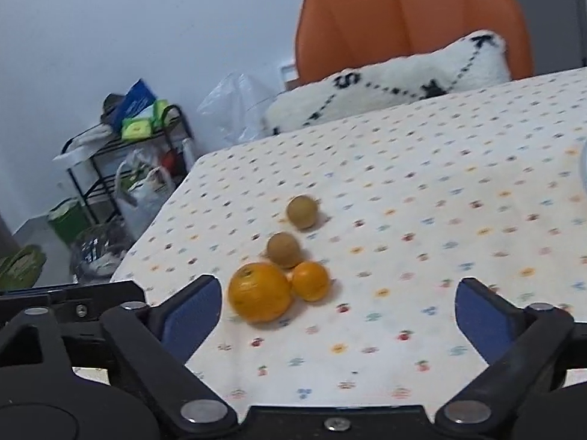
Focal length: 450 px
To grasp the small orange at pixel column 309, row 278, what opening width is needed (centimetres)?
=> 2.4 cm
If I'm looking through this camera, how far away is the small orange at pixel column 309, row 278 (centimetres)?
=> 27.1 cm
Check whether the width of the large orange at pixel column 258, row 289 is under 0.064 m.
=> yep
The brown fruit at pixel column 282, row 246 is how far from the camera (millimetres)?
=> 310 mm
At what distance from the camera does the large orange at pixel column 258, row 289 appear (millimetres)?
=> 261 mm
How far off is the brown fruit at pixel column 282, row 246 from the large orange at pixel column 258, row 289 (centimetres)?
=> 5.3 cm
